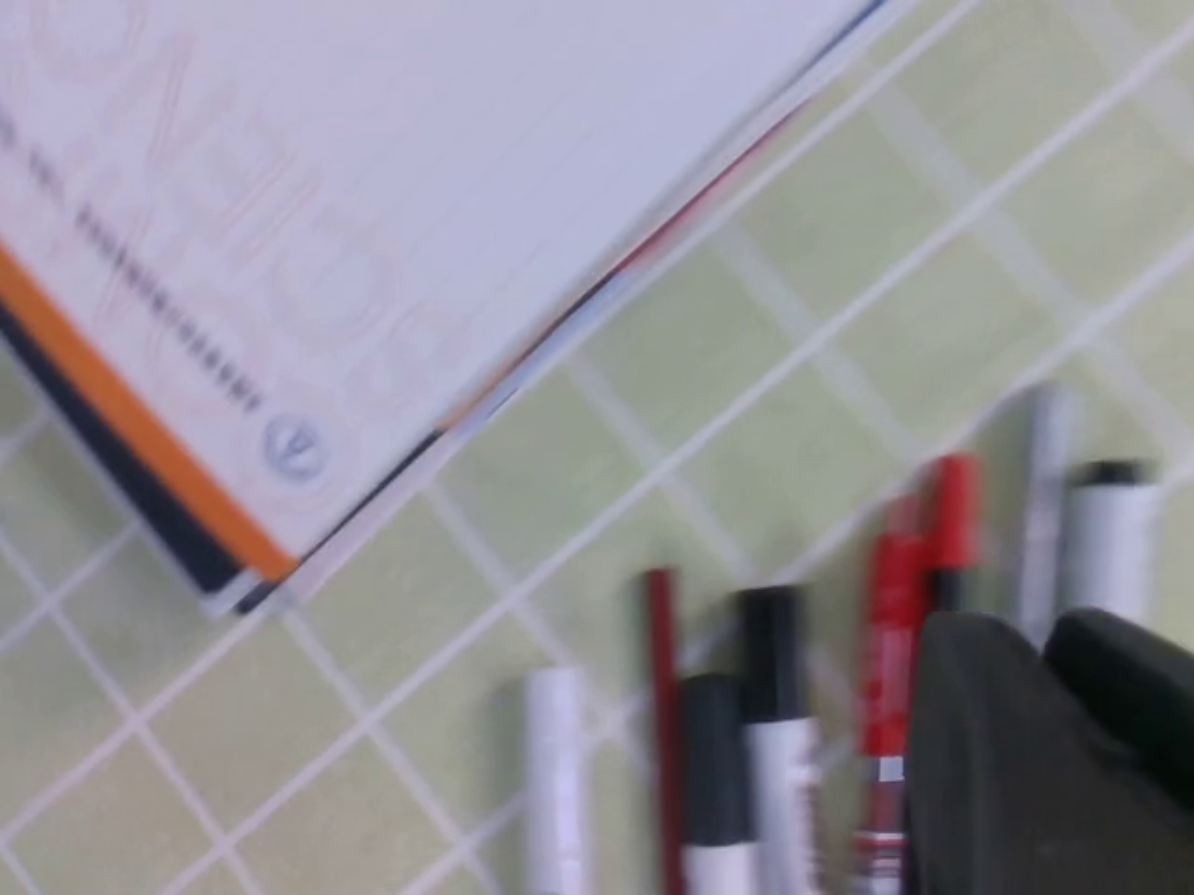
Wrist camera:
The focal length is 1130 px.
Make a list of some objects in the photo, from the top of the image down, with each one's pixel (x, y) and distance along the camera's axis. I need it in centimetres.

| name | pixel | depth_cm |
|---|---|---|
| white book | [273, 245] | 23.3 |
| white marker | [1053, 411] | 26.8 |
| white marker | [1112, 504] | 25.3 |
| red marker | [952, 552] | 26.3 |
| dark red pencil | [659, 582] | 27.5 |
| red marker | [896, 605] | 26.0 |
| white marker | [782, 731] | 26.0 |
| white marker | [721, 853] | 26.0 |
| white marker | [556, 856] | 27.3 |

